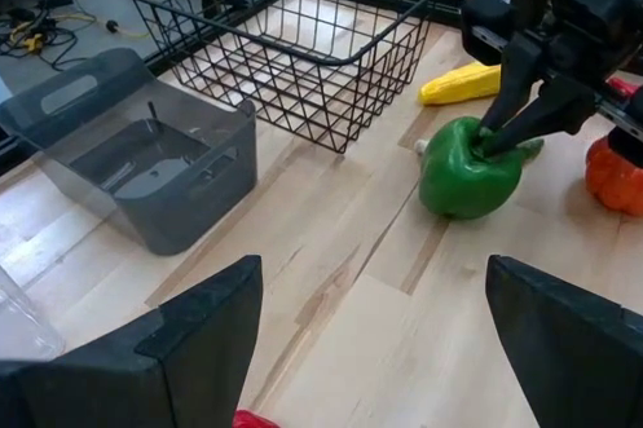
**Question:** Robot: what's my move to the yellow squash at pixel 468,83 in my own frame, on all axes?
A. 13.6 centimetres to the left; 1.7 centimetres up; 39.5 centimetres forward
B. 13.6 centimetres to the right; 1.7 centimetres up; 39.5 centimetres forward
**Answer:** B.

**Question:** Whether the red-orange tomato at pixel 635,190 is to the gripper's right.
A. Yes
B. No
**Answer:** A.

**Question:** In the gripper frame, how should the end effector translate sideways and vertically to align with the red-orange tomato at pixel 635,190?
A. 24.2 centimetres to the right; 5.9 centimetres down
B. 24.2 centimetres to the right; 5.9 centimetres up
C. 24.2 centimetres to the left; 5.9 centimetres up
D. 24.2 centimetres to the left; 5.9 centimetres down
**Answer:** A.

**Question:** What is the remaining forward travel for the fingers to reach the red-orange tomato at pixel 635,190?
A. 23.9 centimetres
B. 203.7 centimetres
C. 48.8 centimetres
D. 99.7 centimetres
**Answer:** A.

